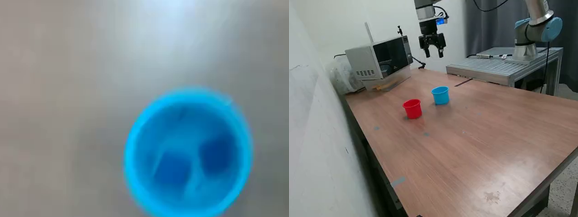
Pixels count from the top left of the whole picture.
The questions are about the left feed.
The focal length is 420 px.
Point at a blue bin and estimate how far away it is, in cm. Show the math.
Position in the image: (136, 182)
Edge pixels: (124, 157), (252, 157)
Size in pixels = 252 - 124 = 128 px
Actual size ≈ 10.2 cm
Distance from the camera = focal length * actual size / size in pixels = 420 * 10.2 / 128 = 33.5 cm
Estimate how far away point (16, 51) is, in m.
0.39
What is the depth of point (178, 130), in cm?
39.5
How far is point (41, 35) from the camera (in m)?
0.39
